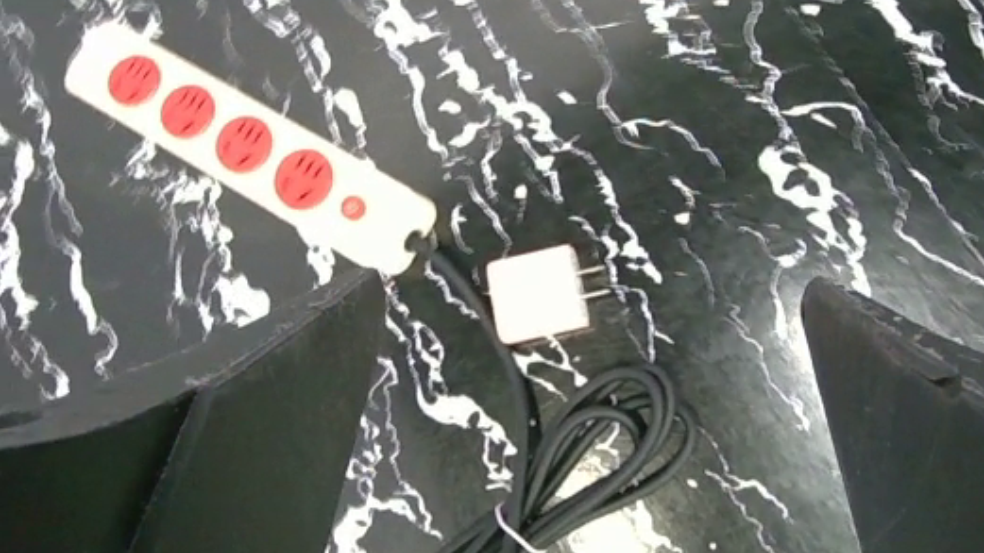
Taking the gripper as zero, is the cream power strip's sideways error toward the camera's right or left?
left
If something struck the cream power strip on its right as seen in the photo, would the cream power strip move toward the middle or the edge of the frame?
the edge
